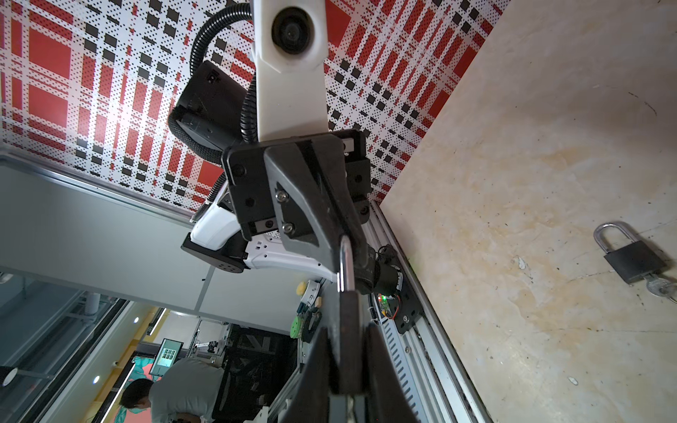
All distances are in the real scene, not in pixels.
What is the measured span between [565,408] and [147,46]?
91.0 cm

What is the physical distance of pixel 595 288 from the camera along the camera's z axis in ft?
0.83

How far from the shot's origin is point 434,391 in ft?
1.21

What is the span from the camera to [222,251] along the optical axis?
437 mm

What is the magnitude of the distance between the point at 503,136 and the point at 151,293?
3.769 feet

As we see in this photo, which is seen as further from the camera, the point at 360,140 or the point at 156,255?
the point at 156,255

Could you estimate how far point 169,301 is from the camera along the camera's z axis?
0.89 m

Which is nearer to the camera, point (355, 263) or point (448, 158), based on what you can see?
point (355, 263)

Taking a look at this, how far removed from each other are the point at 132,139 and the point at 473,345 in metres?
0.87

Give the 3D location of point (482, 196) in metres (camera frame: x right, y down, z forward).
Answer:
(0.248, -0.017, 0.421)

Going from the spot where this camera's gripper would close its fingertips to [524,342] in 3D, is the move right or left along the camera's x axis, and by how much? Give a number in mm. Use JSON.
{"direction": "right", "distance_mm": 226}

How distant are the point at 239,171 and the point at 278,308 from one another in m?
0.95

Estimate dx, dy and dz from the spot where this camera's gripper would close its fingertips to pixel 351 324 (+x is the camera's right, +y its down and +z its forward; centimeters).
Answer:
(0.4, -1.2, -1.2)

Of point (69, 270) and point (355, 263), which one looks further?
point (69, 270)

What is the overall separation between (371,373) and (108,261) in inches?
41.36

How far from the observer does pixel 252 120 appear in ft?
0.53

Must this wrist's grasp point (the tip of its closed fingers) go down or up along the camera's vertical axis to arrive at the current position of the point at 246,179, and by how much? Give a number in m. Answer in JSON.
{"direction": "up", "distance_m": 0.067}

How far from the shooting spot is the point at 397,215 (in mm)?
639

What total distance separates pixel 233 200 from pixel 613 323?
0.37m

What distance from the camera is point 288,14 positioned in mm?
112

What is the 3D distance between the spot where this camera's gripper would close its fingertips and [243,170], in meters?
0.11

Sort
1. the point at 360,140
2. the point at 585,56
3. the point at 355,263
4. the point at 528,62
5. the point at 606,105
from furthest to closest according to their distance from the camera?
the point at 528,62
the point at 585,56
the point at 606,105
the point at 360,140
the point at 355,263

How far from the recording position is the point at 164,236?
29.73 inches

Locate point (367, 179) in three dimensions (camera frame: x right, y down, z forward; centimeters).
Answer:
(1.9, -2.0, 18.5)

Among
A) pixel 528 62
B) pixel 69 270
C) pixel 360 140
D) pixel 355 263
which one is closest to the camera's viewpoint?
pixel 355 263

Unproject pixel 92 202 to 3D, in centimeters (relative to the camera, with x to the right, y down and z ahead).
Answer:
(-71.6, -1.2, 67.4)

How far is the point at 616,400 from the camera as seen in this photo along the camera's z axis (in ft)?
0.71
